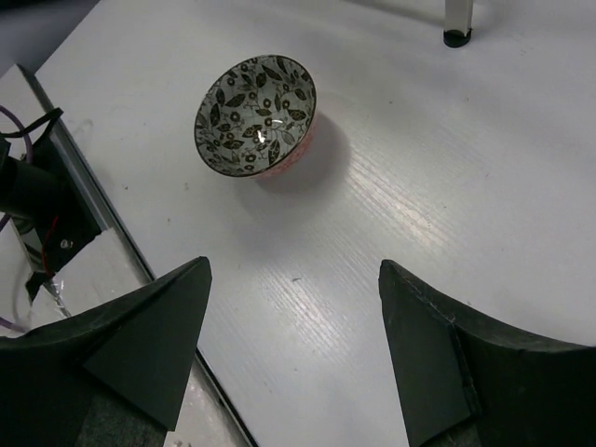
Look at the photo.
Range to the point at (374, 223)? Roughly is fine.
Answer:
It's about 0.30 metres away.
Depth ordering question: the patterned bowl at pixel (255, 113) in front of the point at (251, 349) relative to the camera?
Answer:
No.
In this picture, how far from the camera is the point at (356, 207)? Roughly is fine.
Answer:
Depth: 0.31 metres.
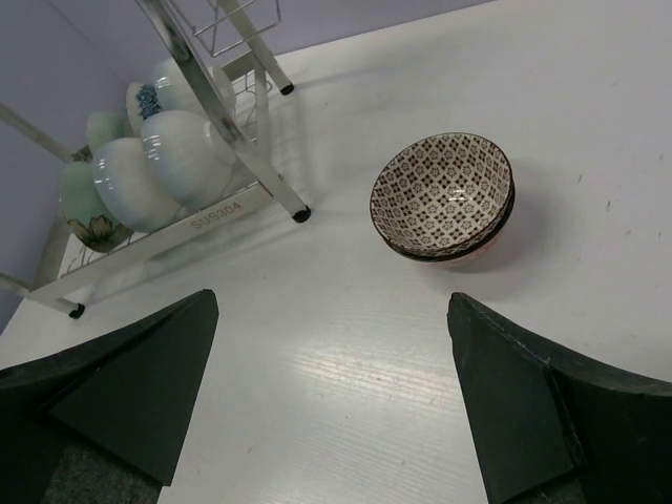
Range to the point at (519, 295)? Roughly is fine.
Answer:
It's about 0.34 metres away.
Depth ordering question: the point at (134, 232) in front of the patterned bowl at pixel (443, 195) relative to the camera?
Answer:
No.
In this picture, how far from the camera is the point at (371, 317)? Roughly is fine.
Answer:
Depth: 0.39 metres.
